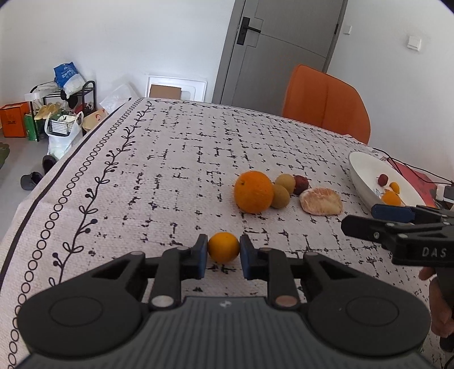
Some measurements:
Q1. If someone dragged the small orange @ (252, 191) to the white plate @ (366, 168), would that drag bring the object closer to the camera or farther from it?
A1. Farther.

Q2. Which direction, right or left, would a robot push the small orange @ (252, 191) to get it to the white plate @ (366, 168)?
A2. Right.

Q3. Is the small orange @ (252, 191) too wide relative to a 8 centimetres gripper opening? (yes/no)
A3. No.

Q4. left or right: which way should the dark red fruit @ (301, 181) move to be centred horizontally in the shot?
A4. Left.

